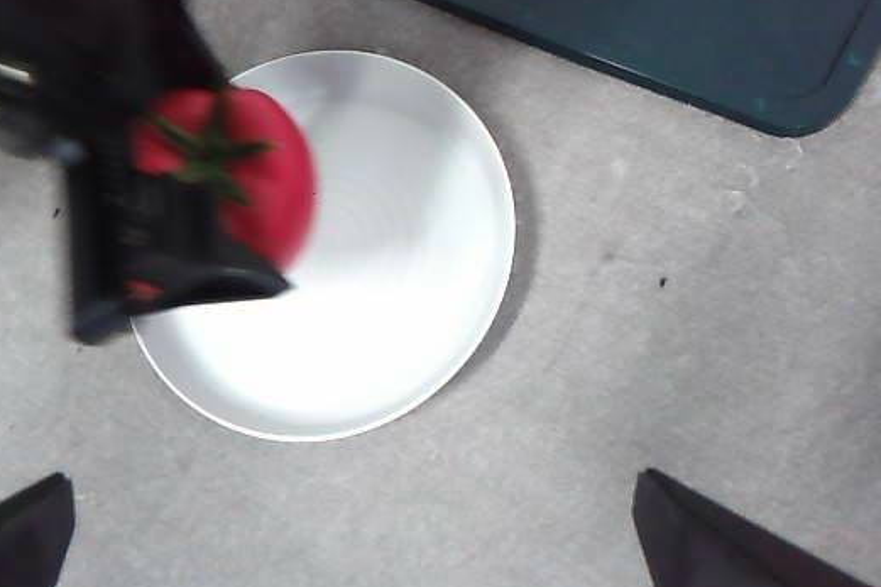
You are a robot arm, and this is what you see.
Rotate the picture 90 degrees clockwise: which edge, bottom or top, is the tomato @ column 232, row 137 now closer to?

top

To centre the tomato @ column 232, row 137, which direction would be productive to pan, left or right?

left

